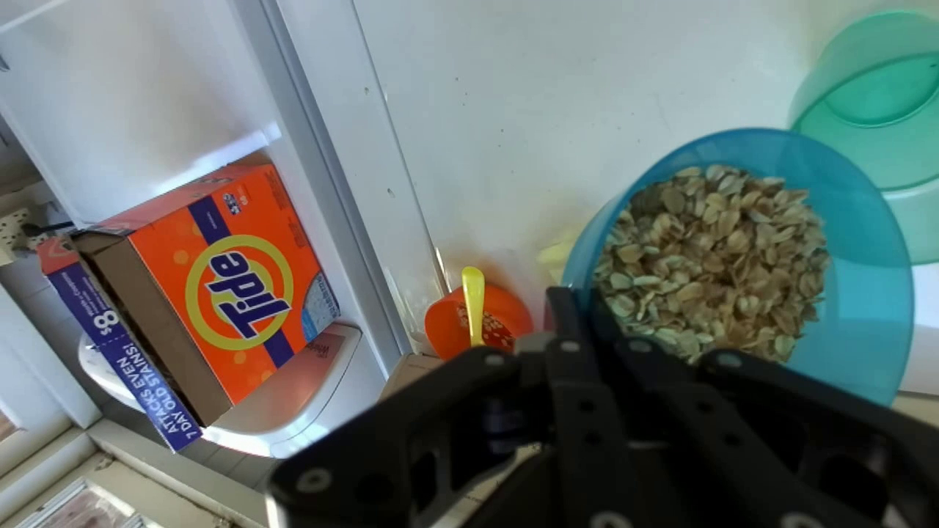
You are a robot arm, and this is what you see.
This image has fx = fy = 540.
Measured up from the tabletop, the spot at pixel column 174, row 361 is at 20.9 cm.
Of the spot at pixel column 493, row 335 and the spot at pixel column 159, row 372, the spot at pixel column 159, row 372 is higher.
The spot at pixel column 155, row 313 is 19.9 cm above the tabletop.
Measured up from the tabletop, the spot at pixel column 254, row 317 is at 11.1 cm.
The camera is 38.4 cm above the tabletop.
